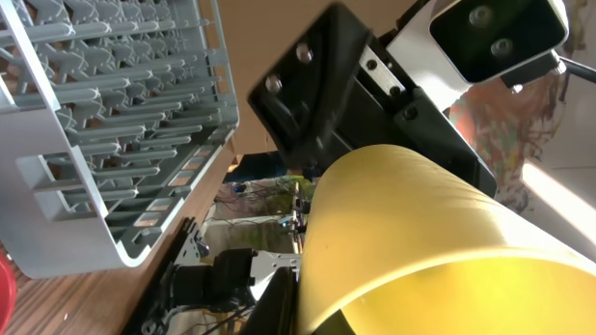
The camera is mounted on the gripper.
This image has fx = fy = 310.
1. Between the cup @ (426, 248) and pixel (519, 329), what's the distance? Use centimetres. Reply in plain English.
Straight line: 6.4 cm.
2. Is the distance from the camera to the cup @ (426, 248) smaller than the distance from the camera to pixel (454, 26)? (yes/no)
yes
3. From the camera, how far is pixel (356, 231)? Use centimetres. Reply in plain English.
About 7.2 cm.
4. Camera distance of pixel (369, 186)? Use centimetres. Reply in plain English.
Depth: 8.9 cm.
